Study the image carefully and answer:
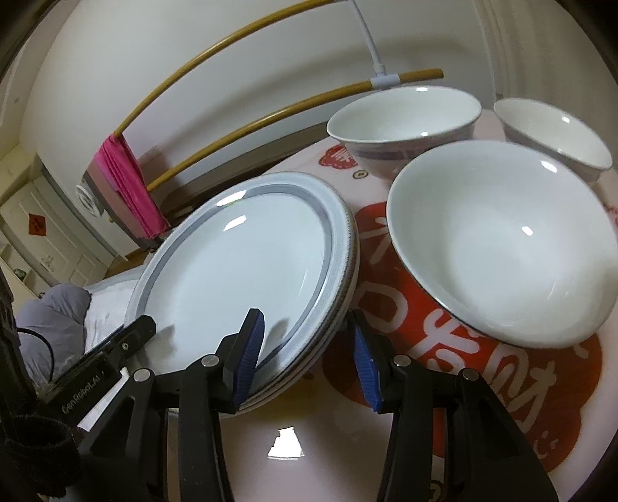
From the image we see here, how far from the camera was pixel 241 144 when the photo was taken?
1.371 metres

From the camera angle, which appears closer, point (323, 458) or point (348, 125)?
point (323, 458)

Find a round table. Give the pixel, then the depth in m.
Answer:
[293, 455], 0.091 m

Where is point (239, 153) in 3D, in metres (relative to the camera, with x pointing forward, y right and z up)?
(1.412, -0.427, 0.652)

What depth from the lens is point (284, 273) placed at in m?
0.153

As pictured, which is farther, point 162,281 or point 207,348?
point 162,281

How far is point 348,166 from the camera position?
244 mm

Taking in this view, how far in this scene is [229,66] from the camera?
98.0cm

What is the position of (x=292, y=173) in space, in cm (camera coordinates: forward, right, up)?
(18.4, -1.0, 6.4)

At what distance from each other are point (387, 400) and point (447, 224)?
0.309 ft

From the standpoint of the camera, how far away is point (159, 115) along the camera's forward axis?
1.177 meters

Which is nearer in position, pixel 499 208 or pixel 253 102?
pixel 499 208

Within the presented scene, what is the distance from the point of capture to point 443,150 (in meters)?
0.105

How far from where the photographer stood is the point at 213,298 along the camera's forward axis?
0.170 metres

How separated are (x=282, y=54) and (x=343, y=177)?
120.7 cm

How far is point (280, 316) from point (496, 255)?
0.415ft

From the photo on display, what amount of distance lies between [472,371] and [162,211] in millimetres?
1820

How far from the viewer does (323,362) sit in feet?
0.400
